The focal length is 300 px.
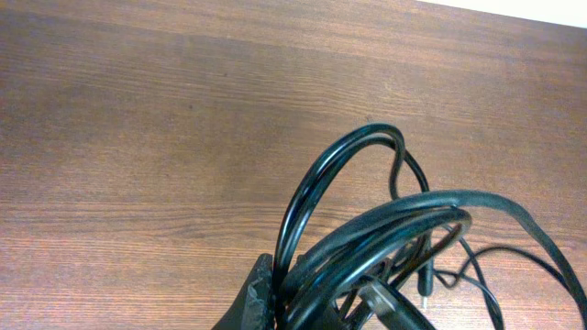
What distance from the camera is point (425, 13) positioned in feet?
1.68

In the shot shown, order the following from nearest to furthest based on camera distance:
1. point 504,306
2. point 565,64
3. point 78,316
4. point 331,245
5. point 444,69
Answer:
point 331,245 < point 78,316 < point 504,306 < point 444,69 < point 565,64

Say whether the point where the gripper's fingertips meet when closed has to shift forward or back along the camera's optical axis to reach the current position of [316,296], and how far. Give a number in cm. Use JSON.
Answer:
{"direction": "back", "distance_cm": 2.6}

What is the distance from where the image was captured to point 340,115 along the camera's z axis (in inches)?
15.82

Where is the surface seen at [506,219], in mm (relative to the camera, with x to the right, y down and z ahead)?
(278, 71, 386)

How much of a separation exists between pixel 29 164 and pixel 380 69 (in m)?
0.45

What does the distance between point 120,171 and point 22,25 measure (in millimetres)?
242

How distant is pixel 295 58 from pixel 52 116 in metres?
0.31

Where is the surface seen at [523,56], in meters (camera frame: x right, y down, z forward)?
(0.401, -0.192, 0.516)

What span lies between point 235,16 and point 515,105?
45.5cm

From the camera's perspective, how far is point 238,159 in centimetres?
35.4

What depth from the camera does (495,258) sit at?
36.3 cm

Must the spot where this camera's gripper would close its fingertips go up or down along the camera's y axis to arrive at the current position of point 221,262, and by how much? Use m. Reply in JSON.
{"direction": "down", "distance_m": 0.067}

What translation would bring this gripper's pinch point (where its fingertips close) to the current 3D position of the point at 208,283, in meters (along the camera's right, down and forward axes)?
(-0.085, 0.085, 0.204)

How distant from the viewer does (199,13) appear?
1.402 ft

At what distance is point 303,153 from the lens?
37.1cm

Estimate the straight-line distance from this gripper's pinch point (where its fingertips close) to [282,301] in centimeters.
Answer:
1.2

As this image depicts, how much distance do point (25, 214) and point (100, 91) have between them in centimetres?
15.6

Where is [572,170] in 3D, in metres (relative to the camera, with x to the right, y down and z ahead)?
(0.413, 0.008, 0.437)

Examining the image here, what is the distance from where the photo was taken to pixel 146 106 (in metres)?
0.36

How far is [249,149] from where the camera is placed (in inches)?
14.21

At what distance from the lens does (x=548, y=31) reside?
1.817ft

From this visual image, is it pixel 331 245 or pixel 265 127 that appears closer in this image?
pixel 331 245

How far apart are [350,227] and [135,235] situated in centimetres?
28.6

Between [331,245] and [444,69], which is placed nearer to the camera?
[331,245]

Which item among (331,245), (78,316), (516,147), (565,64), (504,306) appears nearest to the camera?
(331,245)

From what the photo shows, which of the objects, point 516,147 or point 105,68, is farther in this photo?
point 516,147
